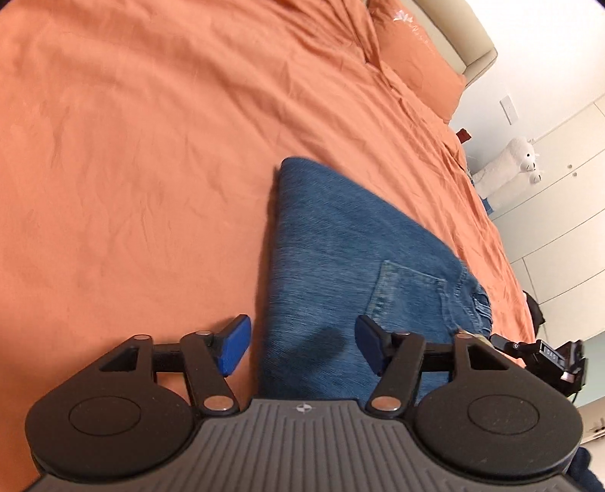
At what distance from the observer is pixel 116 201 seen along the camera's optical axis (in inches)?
5.08

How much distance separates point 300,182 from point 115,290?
0.15 meters

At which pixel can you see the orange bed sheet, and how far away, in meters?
(130, 149), 0.145 meters

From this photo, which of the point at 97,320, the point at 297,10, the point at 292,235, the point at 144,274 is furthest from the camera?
the point at 297,10

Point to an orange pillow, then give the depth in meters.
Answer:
(420,62), 0.846 meters

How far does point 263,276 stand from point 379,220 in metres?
0.12

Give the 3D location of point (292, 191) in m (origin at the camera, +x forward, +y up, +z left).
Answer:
(0.204, 0.039, 0.007)

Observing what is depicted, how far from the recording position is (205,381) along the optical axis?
6.8 cm

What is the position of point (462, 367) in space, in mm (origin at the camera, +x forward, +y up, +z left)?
(68, -35, -47)

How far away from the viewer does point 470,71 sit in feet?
3.62

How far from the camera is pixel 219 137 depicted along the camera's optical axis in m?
0.20

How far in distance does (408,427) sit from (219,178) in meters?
0.18

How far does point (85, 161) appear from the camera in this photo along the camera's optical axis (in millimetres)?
123

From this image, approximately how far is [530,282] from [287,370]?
236.1 cm

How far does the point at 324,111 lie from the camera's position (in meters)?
0.33

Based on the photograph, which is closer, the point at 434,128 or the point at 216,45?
the point at 216,45

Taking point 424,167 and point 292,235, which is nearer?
point 292,235

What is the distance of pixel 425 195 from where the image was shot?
46.0cm

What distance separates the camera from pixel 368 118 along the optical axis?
0.44 metres

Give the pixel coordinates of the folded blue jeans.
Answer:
(340, 257)

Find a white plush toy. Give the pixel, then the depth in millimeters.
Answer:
[508, 169], 1438 millimeters
